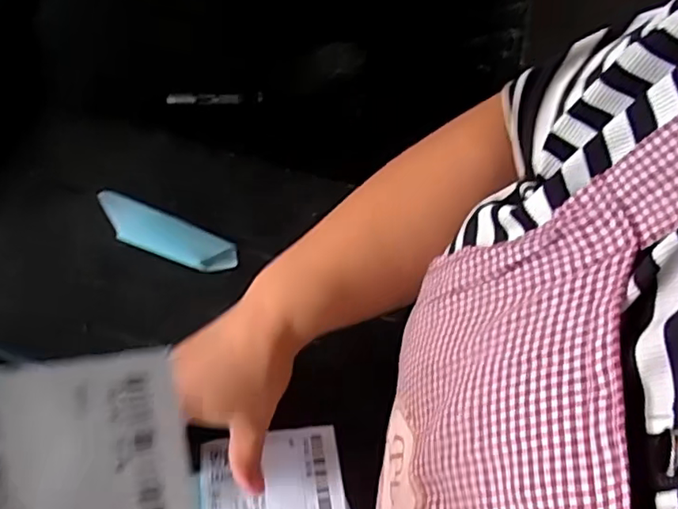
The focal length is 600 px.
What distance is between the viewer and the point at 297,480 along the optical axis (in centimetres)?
42.1

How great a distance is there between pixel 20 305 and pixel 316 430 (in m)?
0.261

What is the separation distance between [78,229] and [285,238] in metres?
0.180

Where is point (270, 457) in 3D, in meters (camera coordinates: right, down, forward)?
(-0.052, 0.154, 0.435)

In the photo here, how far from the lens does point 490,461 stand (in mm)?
225

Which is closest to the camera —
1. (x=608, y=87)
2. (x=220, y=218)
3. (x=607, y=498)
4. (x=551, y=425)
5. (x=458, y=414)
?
(x=607, y=498)

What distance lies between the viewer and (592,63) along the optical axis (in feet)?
1.130

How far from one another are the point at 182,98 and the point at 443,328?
42.6 centimetres

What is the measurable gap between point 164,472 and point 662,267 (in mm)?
189

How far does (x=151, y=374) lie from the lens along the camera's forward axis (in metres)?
0.221

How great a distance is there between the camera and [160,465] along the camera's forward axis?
211mm

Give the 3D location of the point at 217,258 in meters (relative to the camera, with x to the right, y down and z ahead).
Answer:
(-0.107, 0.005, 0.525)

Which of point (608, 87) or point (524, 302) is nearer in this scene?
point (524, 302)

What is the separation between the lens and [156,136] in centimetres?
59.0

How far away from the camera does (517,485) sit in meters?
0.211

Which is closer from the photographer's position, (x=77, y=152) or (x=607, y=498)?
(x=607, y=498)

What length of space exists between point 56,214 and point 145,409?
0.372 metres

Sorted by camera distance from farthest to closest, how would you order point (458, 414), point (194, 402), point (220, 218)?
point (220, 218)
point (194, 402)
point (458, 414)

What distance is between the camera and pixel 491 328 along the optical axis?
0.839ft

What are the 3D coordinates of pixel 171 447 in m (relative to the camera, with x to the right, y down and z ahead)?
(-0.063, 0.073, 0.215)

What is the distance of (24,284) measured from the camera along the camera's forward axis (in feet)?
1.594

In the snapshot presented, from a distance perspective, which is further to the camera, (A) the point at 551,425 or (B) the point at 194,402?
(B) the point at 194,402

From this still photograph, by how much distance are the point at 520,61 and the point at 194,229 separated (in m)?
0.418
